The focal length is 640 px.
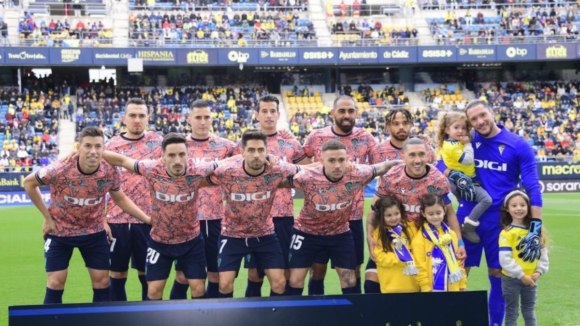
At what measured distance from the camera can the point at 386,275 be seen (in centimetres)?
616

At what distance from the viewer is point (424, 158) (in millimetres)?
6160

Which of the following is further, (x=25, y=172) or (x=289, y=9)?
(x=289, y=9)

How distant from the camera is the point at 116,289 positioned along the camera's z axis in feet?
23.9

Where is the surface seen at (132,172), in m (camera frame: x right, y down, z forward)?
(-1.61, 0.10, 6.60)

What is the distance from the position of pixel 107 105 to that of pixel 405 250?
2954 centimetres

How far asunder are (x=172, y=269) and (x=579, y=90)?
33119 mm

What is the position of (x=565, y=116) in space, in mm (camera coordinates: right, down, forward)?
(14788, -2514, 34469)

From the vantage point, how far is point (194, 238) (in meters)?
6.62

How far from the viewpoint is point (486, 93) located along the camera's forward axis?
37.4 m

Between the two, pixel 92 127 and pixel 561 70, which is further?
pixel 561 70

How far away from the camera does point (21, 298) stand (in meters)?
8.87

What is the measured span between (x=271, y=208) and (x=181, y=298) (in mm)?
1370

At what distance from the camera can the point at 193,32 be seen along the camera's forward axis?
3619 centimetres

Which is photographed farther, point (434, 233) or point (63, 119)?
point (63, 119)

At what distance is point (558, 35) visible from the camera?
36688 millimetres

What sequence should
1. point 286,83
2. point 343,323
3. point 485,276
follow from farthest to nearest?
point 286,83, point 485,276, point 343,323

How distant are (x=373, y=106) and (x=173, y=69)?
11752mm

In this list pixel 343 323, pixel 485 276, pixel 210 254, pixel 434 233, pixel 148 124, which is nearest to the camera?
pixel 343 323

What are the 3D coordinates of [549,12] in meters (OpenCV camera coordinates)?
(15.80, -9.19, 39.16)

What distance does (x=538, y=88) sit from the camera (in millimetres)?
37875

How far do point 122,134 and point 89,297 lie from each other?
2.82m

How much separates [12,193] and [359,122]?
1700 cm
